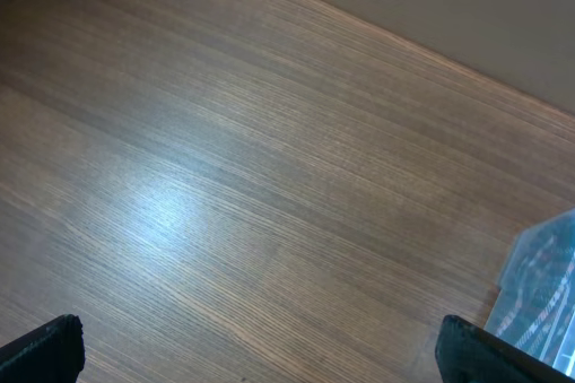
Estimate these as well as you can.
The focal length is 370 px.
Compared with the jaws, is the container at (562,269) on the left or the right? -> Right.
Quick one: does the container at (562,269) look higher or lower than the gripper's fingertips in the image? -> Higher.
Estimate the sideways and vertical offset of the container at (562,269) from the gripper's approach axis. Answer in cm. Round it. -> 22 cm right, then 9 cm down.
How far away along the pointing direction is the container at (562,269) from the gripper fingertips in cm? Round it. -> 15 cm.
